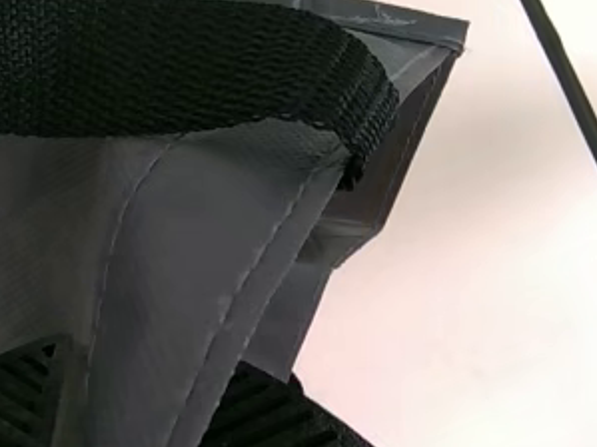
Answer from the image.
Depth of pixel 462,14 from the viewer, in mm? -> 528 mm
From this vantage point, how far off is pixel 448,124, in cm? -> 49.4 cm
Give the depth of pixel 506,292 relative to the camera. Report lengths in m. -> 0.475 m
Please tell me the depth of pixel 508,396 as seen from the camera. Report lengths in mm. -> 452 mm
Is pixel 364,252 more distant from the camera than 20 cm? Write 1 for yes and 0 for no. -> 1
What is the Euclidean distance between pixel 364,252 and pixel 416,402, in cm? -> 8.5 cm
